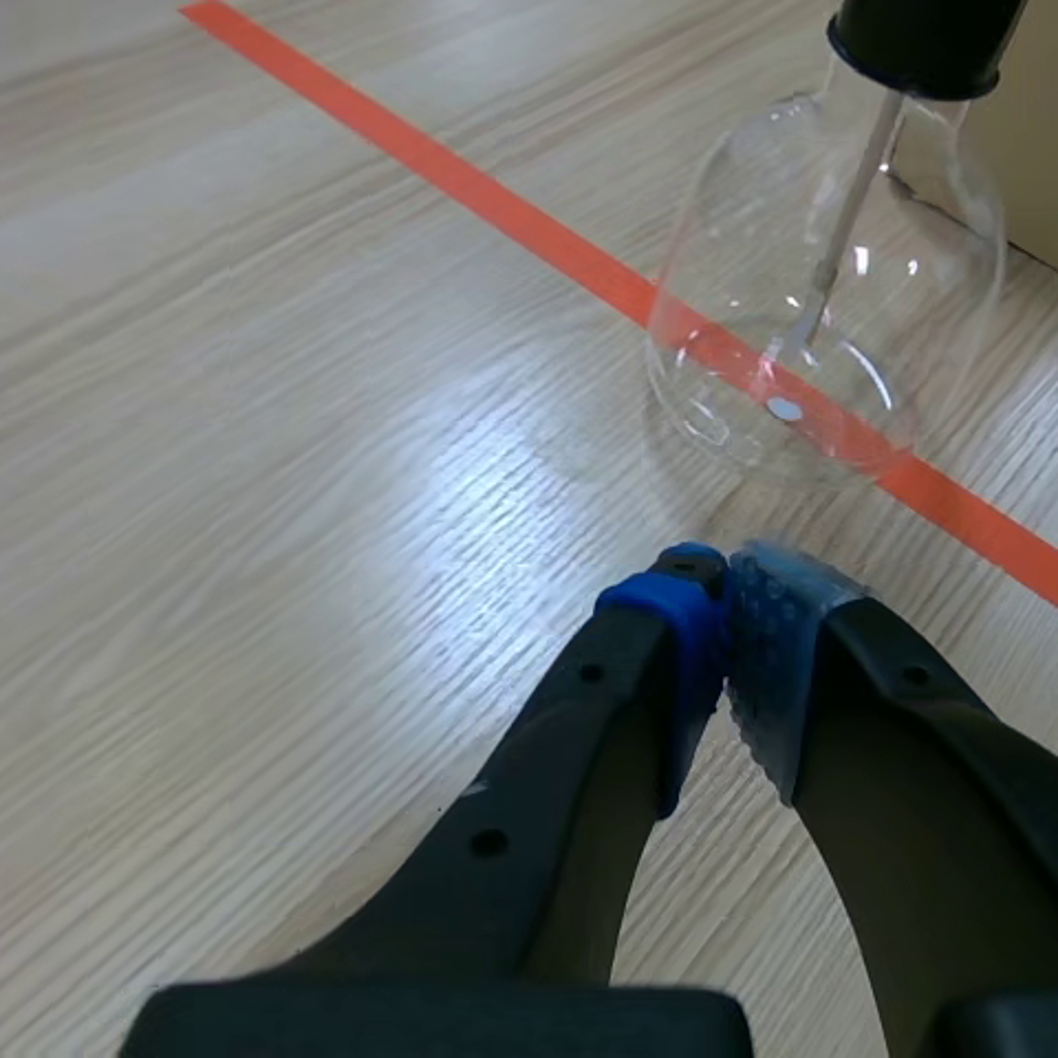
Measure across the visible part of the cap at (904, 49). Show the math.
Actual span: about 3.5 cm
Edge pixels: (836, 49), (1003, 49)
Apparent span = 1003 - 836 = 167 px
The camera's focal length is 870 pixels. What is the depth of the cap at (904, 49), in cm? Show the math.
Depth = focal length * actual span / apparent span = 870 * 3.5 / 167 = 18.2 cm
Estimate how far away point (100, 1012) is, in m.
0.172
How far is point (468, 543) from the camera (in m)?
0.242
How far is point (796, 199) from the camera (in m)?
0.206
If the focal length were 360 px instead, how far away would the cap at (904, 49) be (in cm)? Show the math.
Depth = focal length * actual span / apparent span = 360 * 3.5 / 167 = 7.5 cm
